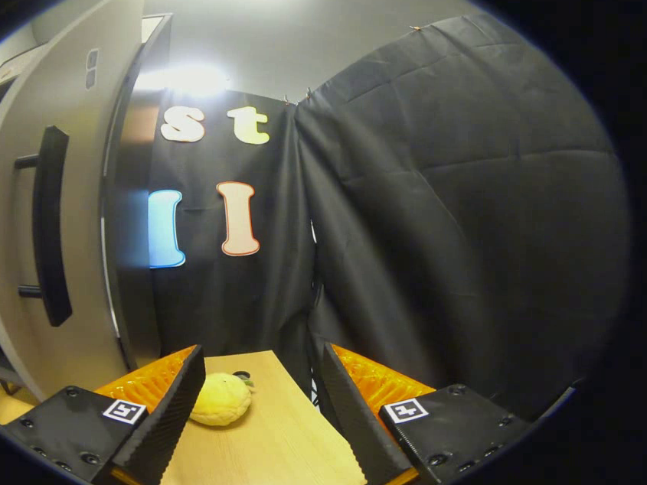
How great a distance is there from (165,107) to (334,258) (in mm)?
1005

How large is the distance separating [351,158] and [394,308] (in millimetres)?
613

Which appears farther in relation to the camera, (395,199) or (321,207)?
(321,207)

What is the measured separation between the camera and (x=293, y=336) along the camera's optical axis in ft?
3.285

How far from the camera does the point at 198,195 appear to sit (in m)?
0.766

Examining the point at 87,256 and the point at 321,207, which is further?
the point at 321,207

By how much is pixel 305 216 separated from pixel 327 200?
0.137 m

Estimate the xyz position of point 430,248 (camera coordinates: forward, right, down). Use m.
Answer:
(0.652, 0.308, 0.017)

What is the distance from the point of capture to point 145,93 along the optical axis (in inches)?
11.64

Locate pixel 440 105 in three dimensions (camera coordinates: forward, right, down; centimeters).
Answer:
(55.6, 37.7, -44.1)

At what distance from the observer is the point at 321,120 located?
3.235ft

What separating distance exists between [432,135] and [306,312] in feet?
2.992

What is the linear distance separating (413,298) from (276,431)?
1.833ft

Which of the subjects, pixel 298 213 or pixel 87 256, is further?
pixel 298 213

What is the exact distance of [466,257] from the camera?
22.37 inches

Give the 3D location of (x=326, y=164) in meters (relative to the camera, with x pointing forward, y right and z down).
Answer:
(0.984, 0.025, -0.366)

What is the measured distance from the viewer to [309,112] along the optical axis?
3.428ft

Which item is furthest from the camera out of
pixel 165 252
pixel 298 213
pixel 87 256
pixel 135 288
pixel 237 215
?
pixel 298 213

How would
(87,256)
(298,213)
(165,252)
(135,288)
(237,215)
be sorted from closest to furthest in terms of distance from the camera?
(87,256) < (135,288) < (165,252) < (237,215) < (298,213)

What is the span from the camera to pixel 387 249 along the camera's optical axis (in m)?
0.783

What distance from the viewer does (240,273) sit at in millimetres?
860

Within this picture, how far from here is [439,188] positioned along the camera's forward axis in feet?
2.034

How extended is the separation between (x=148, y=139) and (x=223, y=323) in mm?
738
